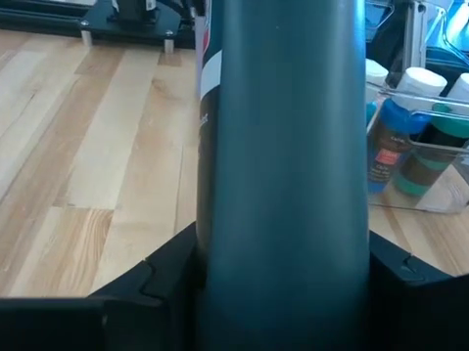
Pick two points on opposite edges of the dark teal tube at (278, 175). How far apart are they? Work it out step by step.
Actual size ≈ 3.6 cm
Edge pixels: (214, 175), (365, 175)
Apparent size = 365 − 214 = 151 px
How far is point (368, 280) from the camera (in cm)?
7.0
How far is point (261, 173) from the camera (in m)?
0.070
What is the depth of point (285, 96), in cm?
7.2
